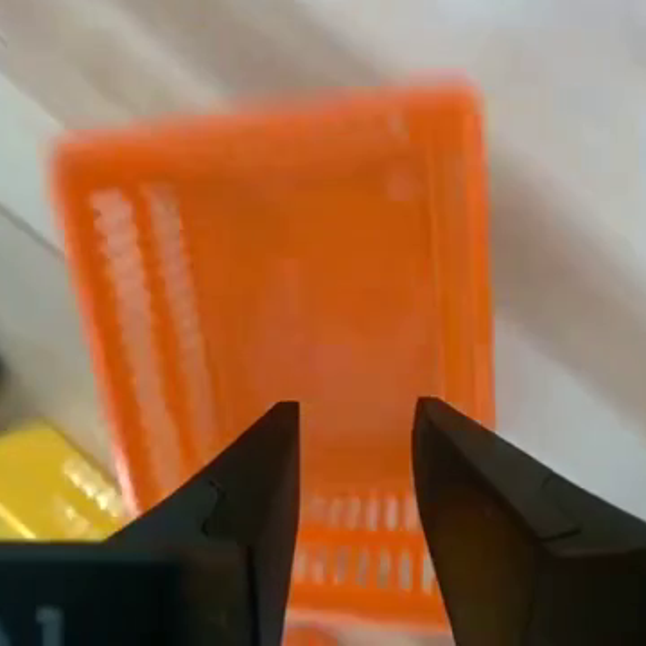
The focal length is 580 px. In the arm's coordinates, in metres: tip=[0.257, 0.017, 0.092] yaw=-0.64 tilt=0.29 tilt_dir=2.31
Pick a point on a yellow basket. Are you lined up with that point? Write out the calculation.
Yellow basket: at (9, 490)
Going straight down, the gripper lands at: (413, 299)
Error right in the image ~ -0.129 m
Error up in the image ~ -0.065 m
Image right, in the arm's axes = (cos(yaw), sin(yaw)) = (cos(-0.64), sin(-0.64)) = (0.802, -0.597)
Image up, in the arm's axes = (-sin(yaw), cos(yaw)) = (0.597, 0.802)
Move = error right * image right + error up * image up = -0.129 * (0.802, -0.597) + (-0.065) * (0.597, 0.802) = (-0.142, 0.025) m
New position = tip + move = (0.257, 0.017) + (-0.142, 0.025) = (0.115, 0.042) m
Length of the move = sqrt((-0.142)**2 + 0.025**2) = 0.144 m
Lined up (within 0.02 m)? 0.144 >= 0.02, so no
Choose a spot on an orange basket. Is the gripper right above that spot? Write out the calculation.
Orange basket: at (277, 225)
Going straight down, the gripper lands at: (413, 299)
Error right in the image ~ -0.047 m
Error up in the image ~ 0.023 m
Image right, in the arm's axes = (cos(yaw), sin(yaw)) = (cos(-0.64), sin(-0.64)) = (0.802, -0.597)
Image up, in the arm's axes = (-sin(yaw), cos(yaw)) = (0.597, 0.802)
Move = error right * image right + error up * image up = -0.047 * (0.802, -0.597) + 0.023 * (0.597, 0.802) = (-0.024, 0.047) m
New position = tip + move = (0.257, 0.017) + (-0.024, 0.047) = (0.233, 0.064) m
Length of the move = sqrt((-0.024)**2 + 0.047**2) = 0.053 m
Lined up (within 0.02 m)? 0.053 >= 0.02, so no
